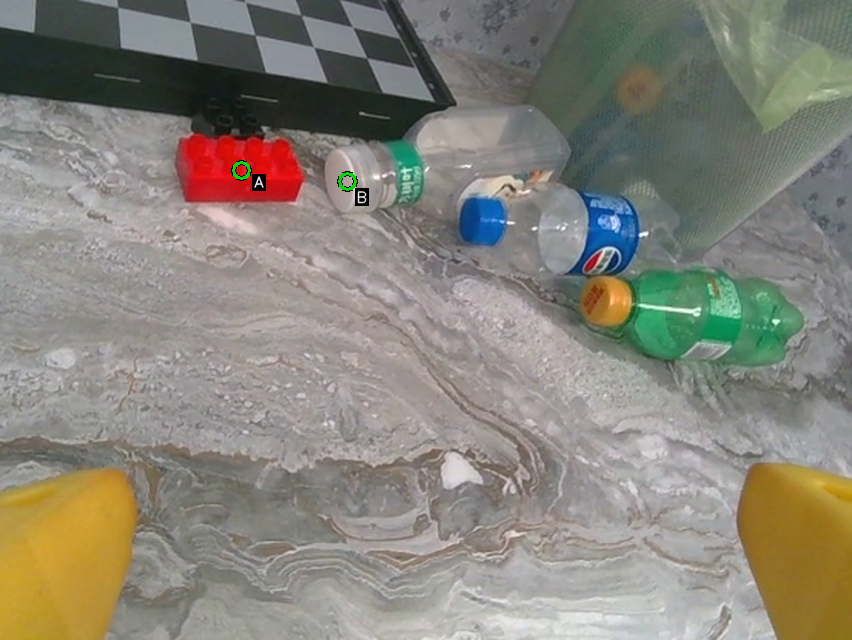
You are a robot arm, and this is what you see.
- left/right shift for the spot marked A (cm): left 10.6
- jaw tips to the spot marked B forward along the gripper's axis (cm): 26.8
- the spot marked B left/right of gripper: left
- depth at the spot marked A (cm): 33.3
